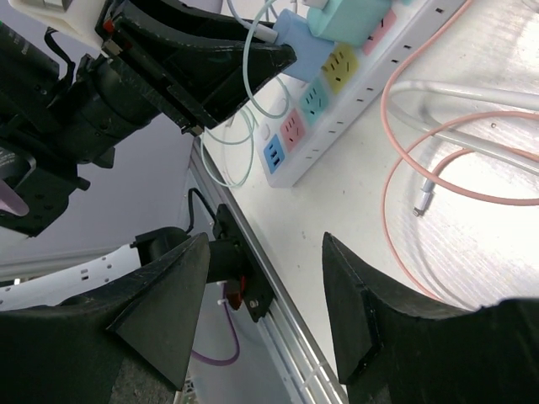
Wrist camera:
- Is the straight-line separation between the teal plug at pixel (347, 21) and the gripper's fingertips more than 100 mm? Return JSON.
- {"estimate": true}
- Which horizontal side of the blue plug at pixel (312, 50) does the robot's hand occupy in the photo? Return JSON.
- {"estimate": "left"}
